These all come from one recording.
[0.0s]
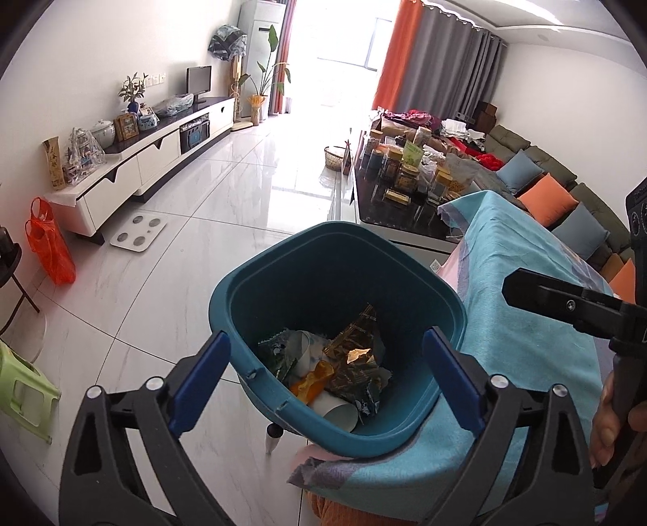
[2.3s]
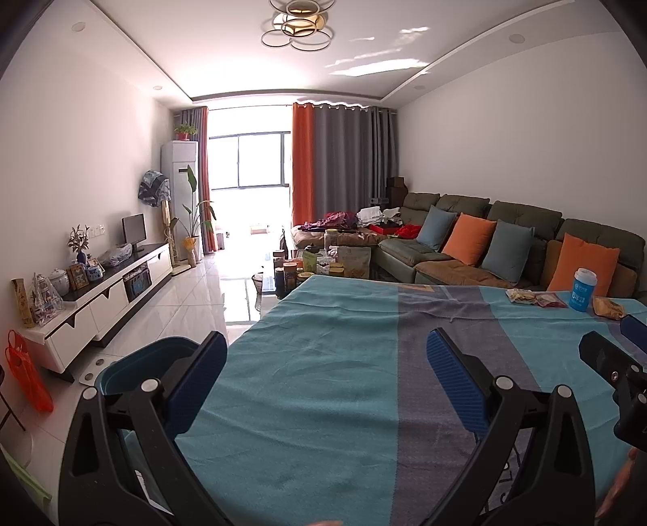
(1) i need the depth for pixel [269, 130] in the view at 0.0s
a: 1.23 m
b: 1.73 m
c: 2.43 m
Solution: c
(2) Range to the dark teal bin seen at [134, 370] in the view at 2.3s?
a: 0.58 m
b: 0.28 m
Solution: b
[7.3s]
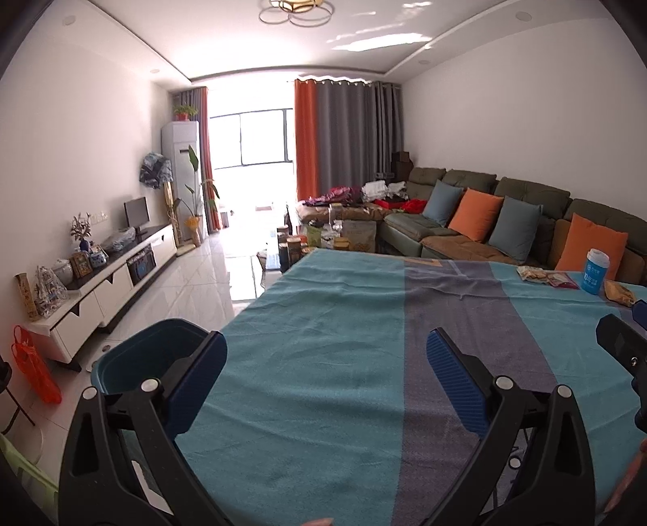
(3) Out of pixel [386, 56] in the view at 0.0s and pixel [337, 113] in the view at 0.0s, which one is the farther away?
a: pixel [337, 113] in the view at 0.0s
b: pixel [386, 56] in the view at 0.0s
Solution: a
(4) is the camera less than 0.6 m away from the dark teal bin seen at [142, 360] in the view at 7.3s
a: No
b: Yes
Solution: b
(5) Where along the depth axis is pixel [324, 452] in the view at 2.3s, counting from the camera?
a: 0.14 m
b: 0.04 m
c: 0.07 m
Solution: a
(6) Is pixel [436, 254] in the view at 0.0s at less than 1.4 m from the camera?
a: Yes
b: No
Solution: a
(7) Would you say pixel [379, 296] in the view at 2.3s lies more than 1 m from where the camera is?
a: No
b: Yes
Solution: a
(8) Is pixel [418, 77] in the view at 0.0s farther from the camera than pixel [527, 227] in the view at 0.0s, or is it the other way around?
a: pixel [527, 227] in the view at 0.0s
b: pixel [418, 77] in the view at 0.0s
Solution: b
